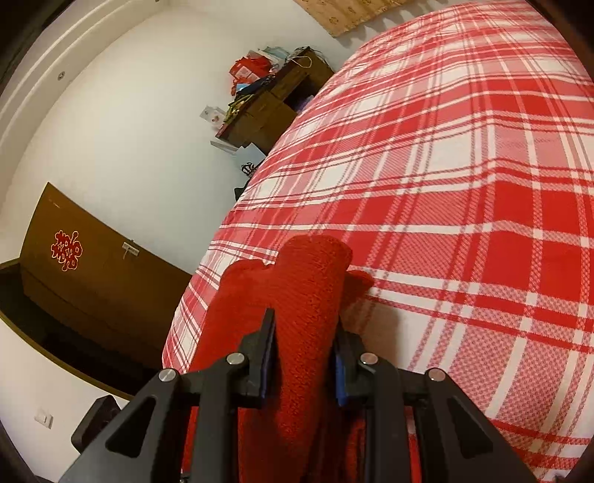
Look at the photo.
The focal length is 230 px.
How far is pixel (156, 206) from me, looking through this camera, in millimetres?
Approximately 1585 millimetres.

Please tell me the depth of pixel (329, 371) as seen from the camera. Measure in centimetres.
8.4 centimetres or so.

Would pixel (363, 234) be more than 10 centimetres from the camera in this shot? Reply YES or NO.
YES

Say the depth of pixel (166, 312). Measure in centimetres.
Maybe 162.0 centimetres.

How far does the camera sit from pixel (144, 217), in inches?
I'd estimate 60.5 inches.

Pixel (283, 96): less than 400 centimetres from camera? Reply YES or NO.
YES

